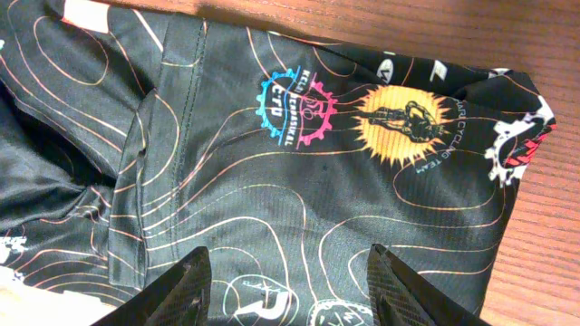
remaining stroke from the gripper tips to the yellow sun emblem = 5.0 centimetres
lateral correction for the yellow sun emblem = Right
